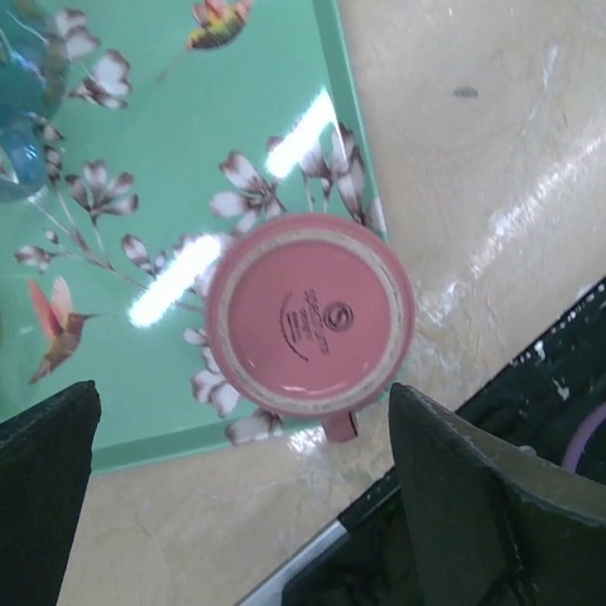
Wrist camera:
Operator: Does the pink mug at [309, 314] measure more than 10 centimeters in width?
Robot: no
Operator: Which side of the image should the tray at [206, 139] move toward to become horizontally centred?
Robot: right
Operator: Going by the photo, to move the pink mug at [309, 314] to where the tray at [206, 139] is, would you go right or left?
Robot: left
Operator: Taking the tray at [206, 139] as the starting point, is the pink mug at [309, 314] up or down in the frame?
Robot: down
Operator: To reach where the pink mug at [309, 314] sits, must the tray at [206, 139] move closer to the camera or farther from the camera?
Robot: closer
